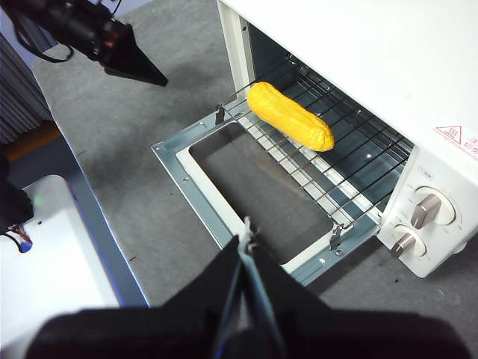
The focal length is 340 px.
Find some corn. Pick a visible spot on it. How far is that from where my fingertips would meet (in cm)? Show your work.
Where the fingertips would meet: pixel (244, 243), depth ≈ 13.4 cm
Corn: pixel (274, 108), depth ≈ 41.5 cm
Ahead = object depth − fingertip depth = 41.5 − 13.4 = 28.1 cm
Right of the fingertips ≈ 3.6 cm
Down from the fingertips ≈ -11.3 cm
Total distance = √(ahead² + right² + down²) = √(28.1² + 3.6² + (-11.3)²) = 30.5 cm
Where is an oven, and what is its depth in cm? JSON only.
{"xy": [372, 182], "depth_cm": 44.0}
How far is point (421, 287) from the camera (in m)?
0.391
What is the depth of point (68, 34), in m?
0.392
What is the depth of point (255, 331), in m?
0.091
